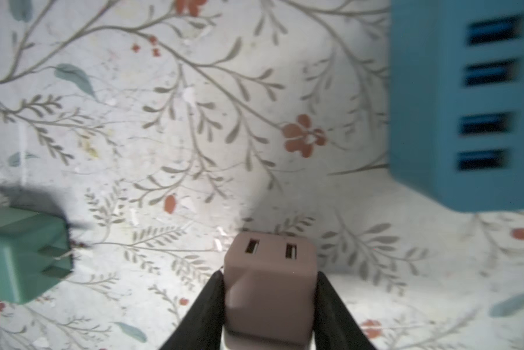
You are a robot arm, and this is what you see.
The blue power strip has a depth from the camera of 0.05 meters.
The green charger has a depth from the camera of 0.11 meters.
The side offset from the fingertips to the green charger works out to 0.13 meters to the left.
